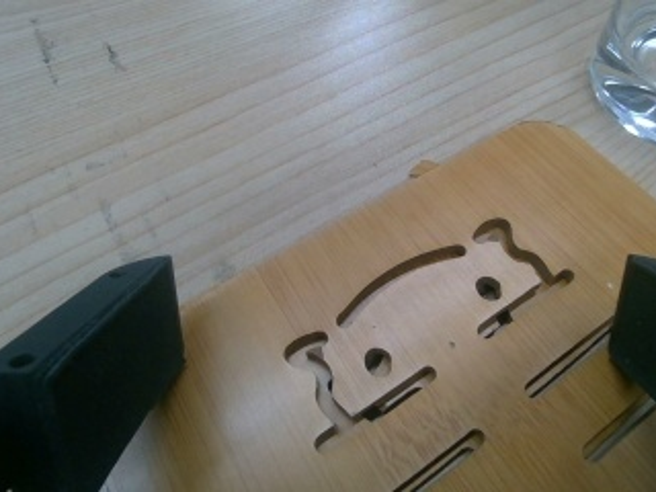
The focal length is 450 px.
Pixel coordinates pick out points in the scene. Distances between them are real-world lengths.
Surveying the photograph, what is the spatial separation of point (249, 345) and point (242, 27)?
129 millimetres

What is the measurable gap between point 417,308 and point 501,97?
90 millimetres

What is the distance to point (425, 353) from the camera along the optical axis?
89mm

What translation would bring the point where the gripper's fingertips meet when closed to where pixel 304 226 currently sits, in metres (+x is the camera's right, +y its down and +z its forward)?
(-0.021, -0.013, 0.011)

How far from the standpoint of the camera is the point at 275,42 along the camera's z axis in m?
0.16

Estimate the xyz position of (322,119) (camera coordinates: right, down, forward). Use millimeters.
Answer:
(-1, -41, 143)

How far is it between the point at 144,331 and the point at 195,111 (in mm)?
93

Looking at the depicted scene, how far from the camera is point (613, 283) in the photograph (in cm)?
9.2

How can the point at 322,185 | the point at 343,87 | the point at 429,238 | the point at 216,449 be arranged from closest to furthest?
the point at 216,449 → the point at 429,238 → the point at 322,185 → the point at 343,87

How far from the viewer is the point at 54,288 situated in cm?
11.7

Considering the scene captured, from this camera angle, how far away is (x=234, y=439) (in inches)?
3.28

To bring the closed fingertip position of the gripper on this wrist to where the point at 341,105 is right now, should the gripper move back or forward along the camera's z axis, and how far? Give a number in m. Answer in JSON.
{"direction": "forward", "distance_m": 0.034}

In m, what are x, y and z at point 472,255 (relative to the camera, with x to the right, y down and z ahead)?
(0.033, 0.002, 0.099)

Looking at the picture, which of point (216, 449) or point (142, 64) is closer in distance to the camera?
point (216, 449)

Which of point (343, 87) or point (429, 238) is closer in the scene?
point (429, 238)

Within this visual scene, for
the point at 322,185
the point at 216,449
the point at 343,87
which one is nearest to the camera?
the point at 216,449

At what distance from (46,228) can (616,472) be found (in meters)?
0.15

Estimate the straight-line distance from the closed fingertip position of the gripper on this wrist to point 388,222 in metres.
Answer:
0.01

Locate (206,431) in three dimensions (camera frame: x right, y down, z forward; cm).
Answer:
(-2.3, 3.5, 8.4)

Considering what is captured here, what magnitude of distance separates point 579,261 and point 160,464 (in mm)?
95

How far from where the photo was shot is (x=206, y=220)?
0.13 metres

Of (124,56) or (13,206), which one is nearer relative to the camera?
(13,206)

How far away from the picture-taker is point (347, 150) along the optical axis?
13.7cm

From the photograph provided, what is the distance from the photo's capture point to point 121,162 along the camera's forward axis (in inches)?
5.42

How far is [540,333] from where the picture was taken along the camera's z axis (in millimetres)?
88

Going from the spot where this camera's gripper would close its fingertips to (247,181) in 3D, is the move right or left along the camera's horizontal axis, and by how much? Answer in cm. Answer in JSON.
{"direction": "left", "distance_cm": 3.9}
